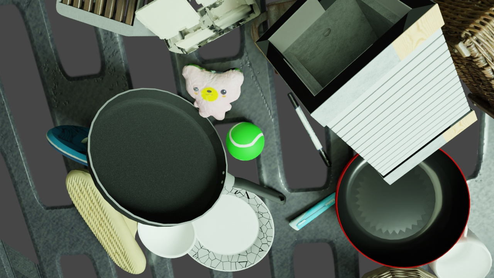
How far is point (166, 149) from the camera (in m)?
0.564
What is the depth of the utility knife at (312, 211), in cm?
65.0
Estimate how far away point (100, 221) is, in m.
0.631
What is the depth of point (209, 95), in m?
0.566
